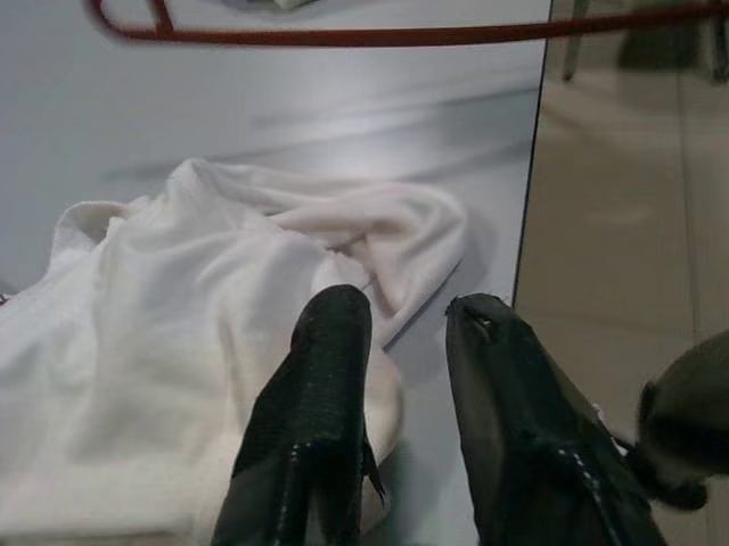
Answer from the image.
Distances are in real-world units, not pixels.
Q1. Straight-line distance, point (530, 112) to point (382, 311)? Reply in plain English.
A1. About 11.8 centimeters apart.

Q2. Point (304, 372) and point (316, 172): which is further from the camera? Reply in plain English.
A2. Probably point (316, 172).

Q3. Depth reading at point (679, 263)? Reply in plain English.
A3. The camera is 89.8 centimeters from point (679, 263).

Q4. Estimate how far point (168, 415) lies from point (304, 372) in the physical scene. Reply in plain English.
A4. Best guess: 6.2 centimeters.

